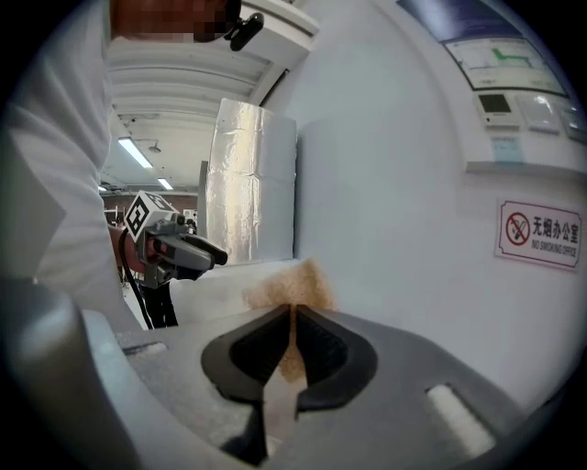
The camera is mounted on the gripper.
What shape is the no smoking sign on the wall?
Rectangular.
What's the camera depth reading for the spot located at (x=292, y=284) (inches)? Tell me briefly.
Estimated at 4.5 inches.
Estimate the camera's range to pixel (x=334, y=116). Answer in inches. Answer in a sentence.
The depth is 17.5 inches.
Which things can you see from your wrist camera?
I can see black gripper fingers, a tan fuzzy-looking item, a grey surface, a no smoking sign, wall switches, a shiny silver panel, another gripper device with a black-and-white marker, and part of a person in white.
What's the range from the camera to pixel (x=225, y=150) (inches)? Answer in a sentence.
The camera is 16.8 inches from pixel (x=225, y=150).
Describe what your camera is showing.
Black gripper fingers are in front of a tan, rough-looking item over a grey surface, with a white wall bearing a no smoking sign and a person in white at the left.
